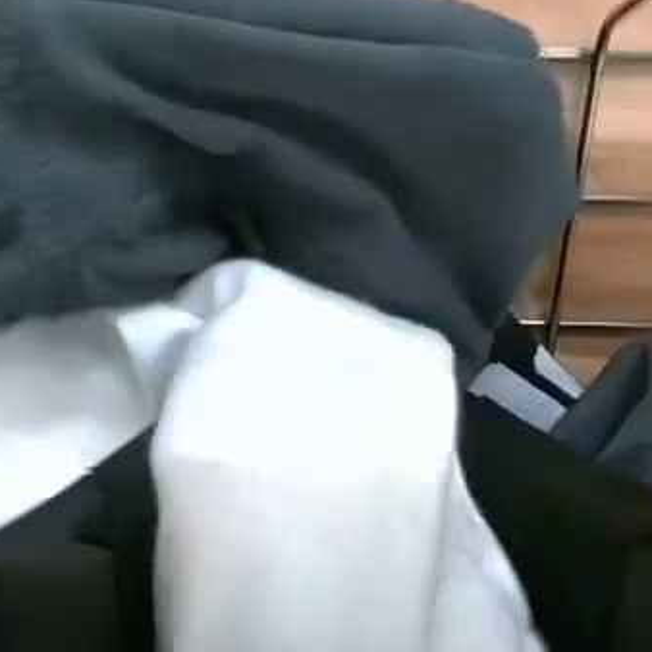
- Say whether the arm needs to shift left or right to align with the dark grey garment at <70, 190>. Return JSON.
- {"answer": "left"}
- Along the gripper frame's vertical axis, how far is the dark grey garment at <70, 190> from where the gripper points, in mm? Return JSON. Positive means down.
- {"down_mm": -38}
